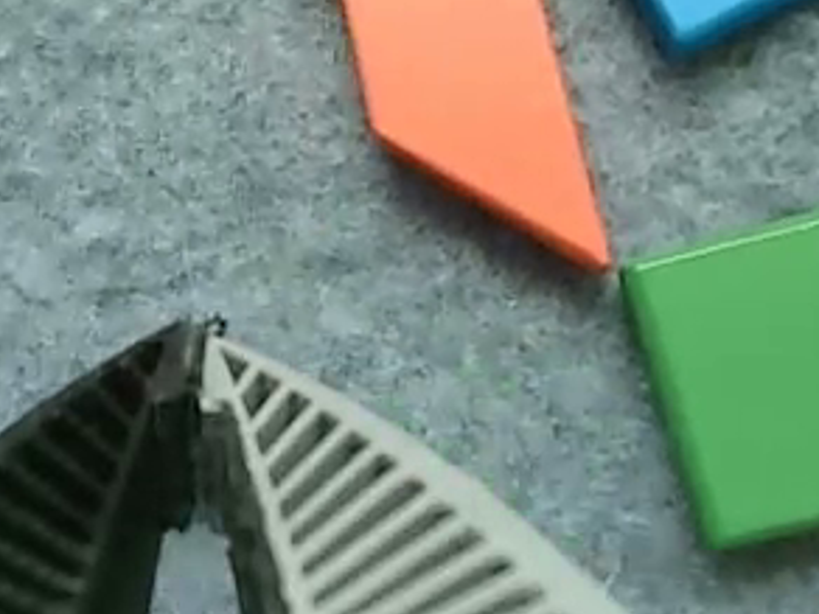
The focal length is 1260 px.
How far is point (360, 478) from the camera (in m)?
0.102
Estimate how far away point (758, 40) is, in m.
0.166
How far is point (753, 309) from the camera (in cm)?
14.9
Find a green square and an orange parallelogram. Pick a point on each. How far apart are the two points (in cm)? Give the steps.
Green square: at (809, 343), depth ≈ 14.7 cm
Orange parallelogram: at (466, 96), depth ≈ 16.1 cm
Difference across the image ≈ 4.7 cm
Depth difference = 16.1 - 14.7 = 1.4 cm
Straight-line distance = √(difference across the image² + depth difference²) = √(4.7² + 1.4²) = 4.9 cm
